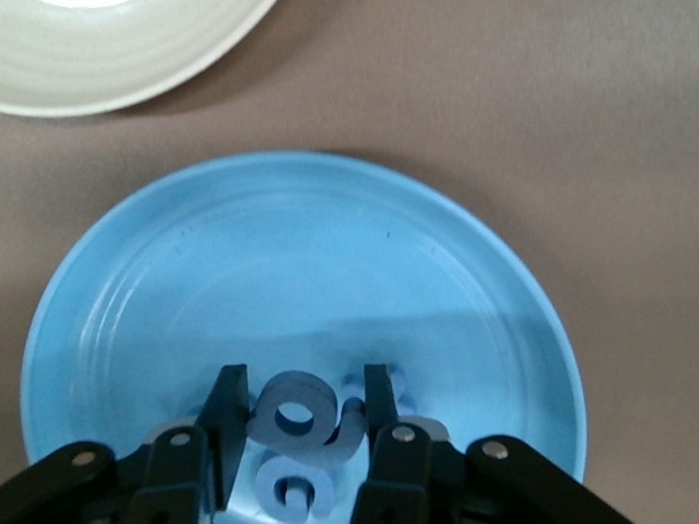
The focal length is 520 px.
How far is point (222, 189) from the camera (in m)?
0.18
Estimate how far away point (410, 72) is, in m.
0.18
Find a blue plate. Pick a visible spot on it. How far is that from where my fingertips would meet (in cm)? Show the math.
Where the fingertips would meet: pixel (304, 392), depth ≈ 16.4 cm
Blue plate: pixel (322, 264), depth ≈ 19.0 cm
Ahead = object depth − fingertip depth = 19.0 − 16.4 = 2.6 cm
Right of the fingertips ≈ 0.5 cm
Down from the fingertips ≈ -3.7 cm
Distance = √(ahead² + right² + down²) = √(2.6² + 0.5² + (-3.7)²) = 4.5 cm
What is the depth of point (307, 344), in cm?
19.6
